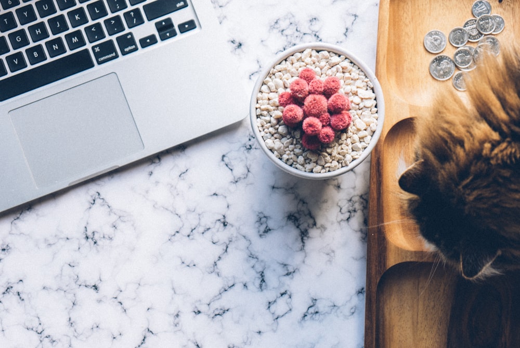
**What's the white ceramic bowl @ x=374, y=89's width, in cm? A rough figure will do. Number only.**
12

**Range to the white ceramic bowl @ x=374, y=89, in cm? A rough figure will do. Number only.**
52

